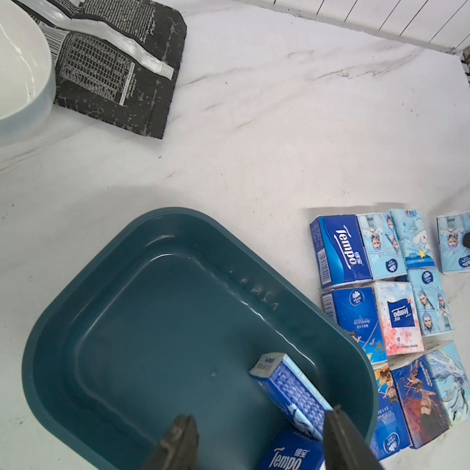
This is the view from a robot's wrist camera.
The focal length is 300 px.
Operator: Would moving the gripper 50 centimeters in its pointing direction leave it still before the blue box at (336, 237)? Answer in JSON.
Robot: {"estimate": false}
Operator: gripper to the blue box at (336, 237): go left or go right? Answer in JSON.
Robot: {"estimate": "right"}
